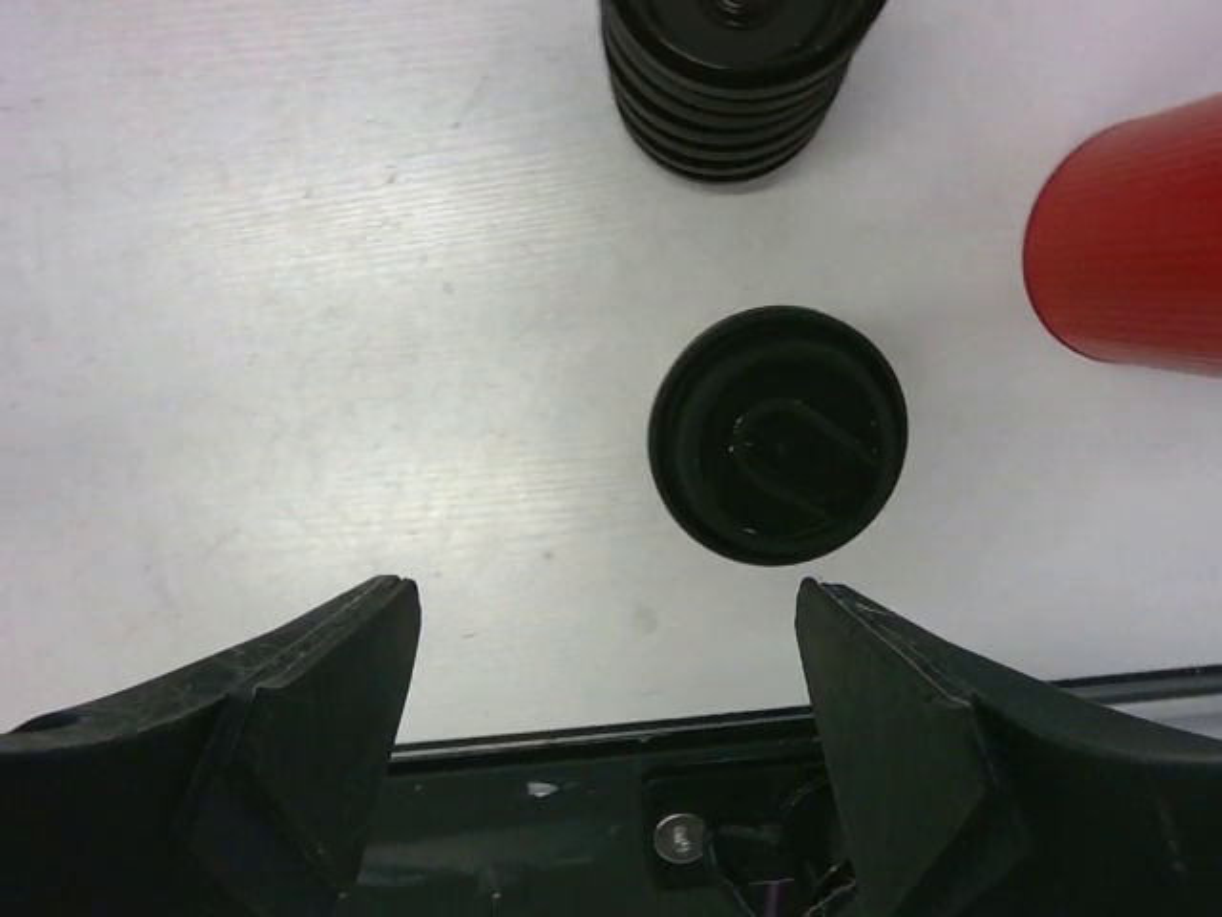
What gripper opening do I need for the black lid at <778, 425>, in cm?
8.6 cm
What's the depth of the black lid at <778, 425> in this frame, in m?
0.244 m
